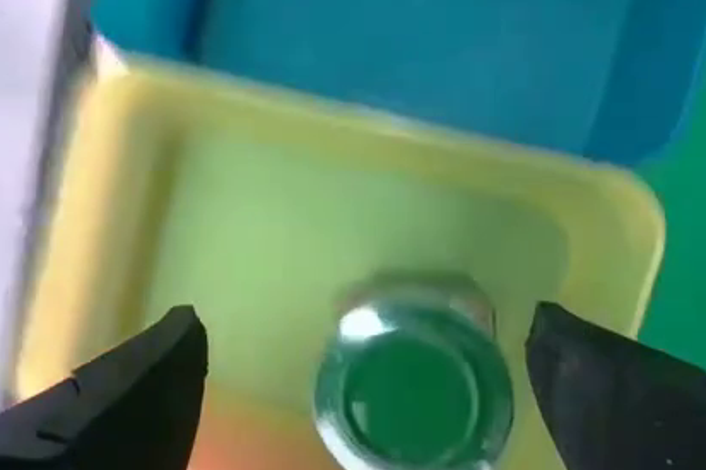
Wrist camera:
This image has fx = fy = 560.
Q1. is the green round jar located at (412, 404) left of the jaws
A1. no

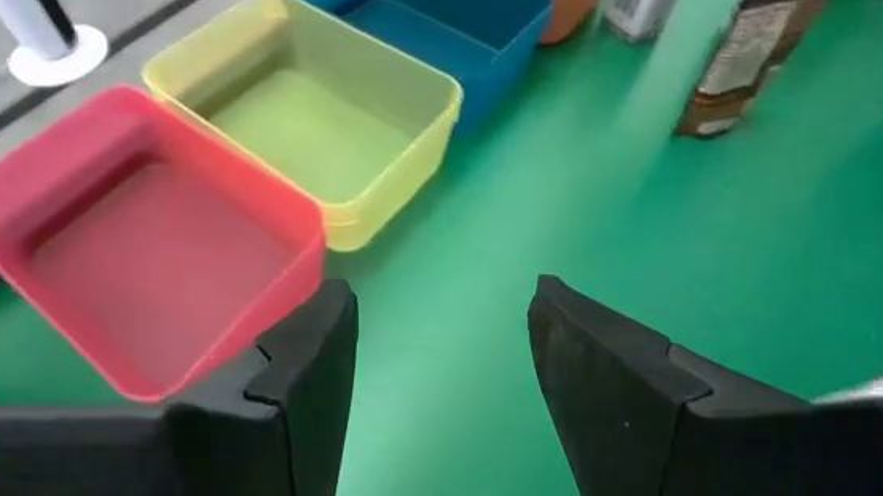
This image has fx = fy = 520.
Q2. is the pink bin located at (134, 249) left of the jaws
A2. yes

